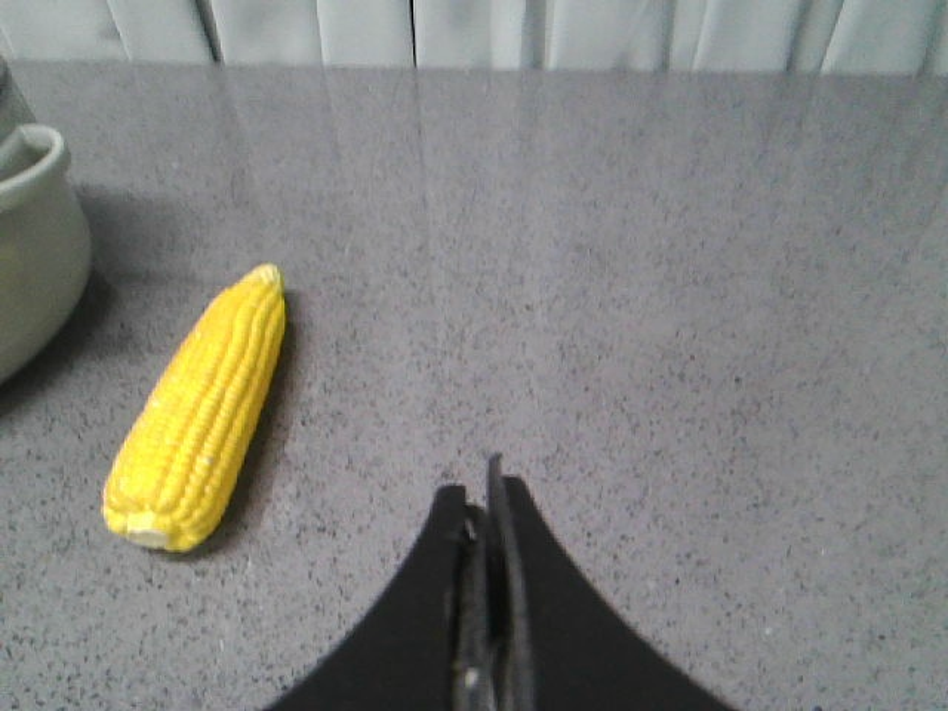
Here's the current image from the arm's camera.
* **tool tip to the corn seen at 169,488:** 227 mm
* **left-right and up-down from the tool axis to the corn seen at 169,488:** 128 mm left / 93 mm down
